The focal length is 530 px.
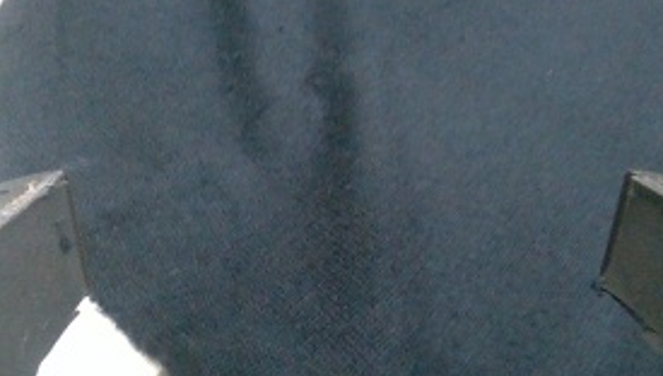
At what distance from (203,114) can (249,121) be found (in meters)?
0.014

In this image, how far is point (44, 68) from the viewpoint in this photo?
0.516 feet

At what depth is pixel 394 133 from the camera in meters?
0.170

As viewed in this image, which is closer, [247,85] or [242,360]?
[242,360]

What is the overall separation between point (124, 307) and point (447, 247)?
0.279 ft

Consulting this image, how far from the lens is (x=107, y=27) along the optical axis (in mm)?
175

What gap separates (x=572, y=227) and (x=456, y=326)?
0.055m

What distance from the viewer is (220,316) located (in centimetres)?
11.9

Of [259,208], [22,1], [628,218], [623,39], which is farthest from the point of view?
[623,39]

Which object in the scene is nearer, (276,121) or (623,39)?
(276,121)

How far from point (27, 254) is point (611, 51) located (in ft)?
0.769

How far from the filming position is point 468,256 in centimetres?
14.5

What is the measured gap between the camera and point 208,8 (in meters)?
0.193

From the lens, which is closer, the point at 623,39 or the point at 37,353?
the point at 37,353

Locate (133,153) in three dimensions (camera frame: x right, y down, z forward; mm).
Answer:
(-55, -10, 144)

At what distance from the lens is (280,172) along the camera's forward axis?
0.494 ft

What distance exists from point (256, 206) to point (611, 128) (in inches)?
5.34

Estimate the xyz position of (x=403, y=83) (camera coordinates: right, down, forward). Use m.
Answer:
(0.025, -0.037, 0.187)

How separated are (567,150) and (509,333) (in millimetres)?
78

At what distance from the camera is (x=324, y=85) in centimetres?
17.8

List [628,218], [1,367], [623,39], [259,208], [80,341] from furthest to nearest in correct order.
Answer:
[623,39], [259,208], [80,341], [628,218], [1,367]

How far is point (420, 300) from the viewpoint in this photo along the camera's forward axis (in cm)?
13.3

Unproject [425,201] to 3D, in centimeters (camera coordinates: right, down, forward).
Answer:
(2.7, 0.4, 15.5)
